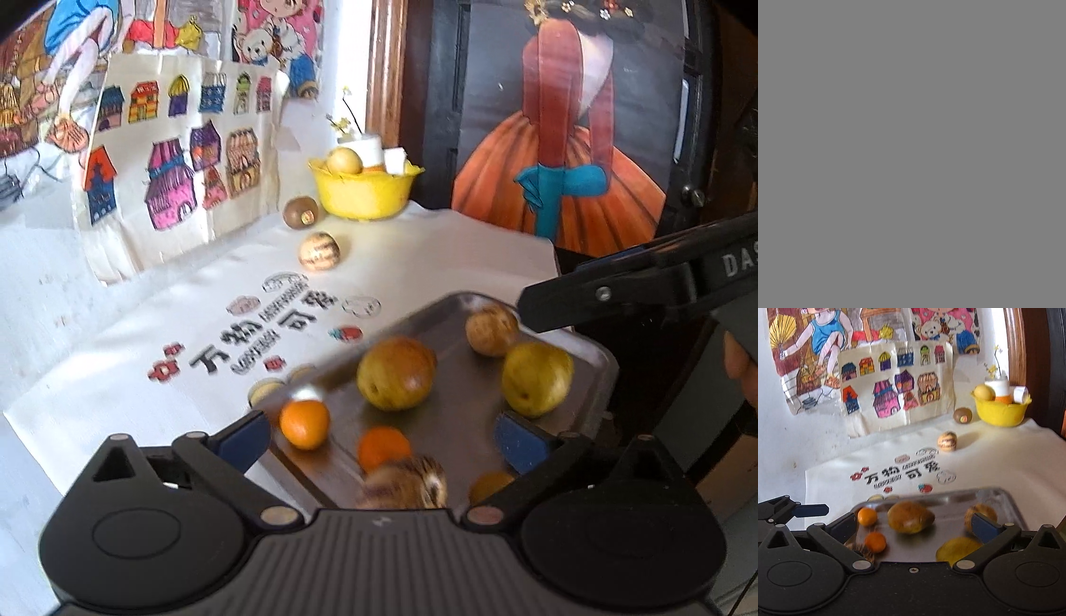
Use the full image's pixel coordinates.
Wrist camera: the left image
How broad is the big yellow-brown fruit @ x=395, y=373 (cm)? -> 5.4cm
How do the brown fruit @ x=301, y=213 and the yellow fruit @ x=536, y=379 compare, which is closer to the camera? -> the yellow fruit
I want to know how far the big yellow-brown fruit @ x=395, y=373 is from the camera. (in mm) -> 234mm
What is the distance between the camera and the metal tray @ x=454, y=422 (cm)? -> 25.7cm
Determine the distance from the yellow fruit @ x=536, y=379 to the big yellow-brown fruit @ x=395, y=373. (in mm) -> 101mm
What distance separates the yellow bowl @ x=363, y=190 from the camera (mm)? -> 562mm
